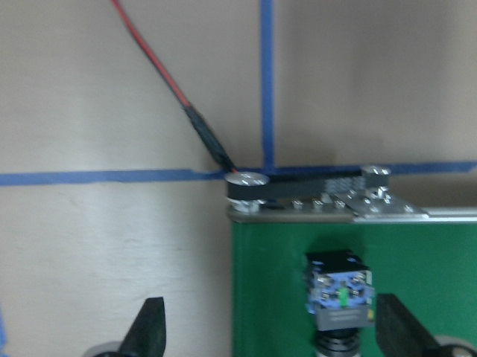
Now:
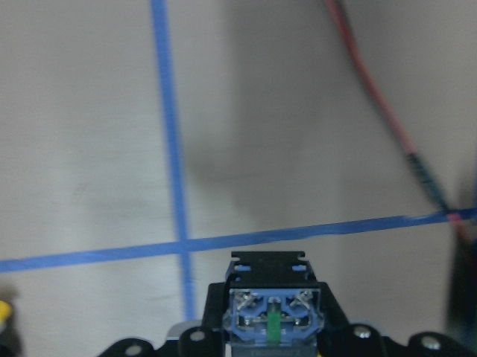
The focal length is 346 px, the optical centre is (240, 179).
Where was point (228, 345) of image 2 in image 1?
on the gripper
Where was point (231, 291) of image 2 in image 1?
moved
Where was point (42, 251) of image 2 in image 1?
out of view
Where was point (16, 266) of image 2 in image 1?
out of view
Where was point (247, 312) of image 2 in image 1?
moved
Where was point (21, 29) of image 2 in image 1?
out of view
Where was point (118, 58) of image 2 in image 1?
out of view
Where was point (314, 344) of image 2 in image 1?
on the gripper
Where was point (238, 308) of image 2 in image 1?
moved
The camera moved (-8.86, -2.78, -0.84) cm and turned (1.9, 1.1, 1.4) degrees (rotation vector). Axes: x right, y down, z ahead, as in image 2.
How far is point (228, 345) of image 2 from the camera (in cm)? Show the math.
Match in image 1: it moves with the camera, so can't triangulate
Depth by eye ≈ 11.7 cm
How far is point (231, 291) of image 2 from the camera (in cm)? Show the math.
Match in image 1: it moved, so can't triangulate
Depth by eye ≈ 13.2 cm
